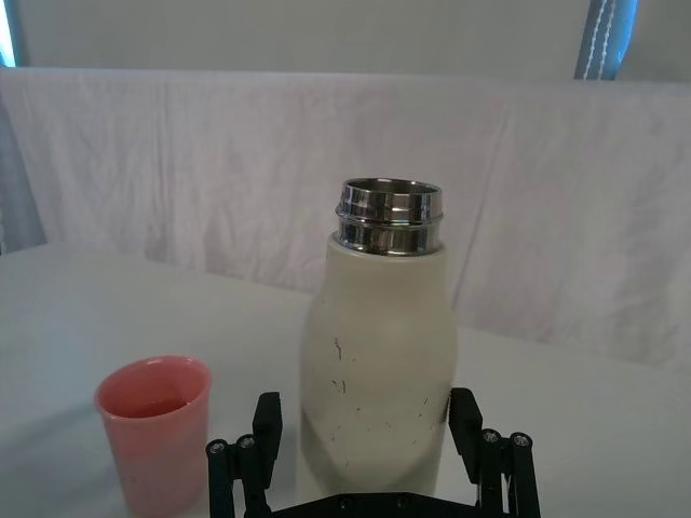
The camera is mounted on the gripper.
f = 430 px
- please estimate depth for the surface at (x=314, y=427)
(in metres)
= 0.173
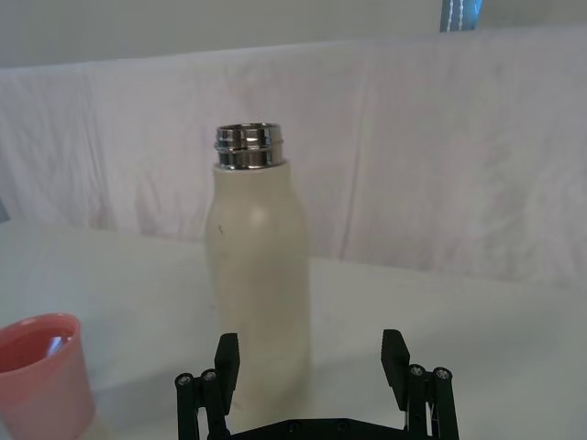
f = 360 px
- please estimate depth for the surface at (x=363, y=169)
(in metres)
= 0.533
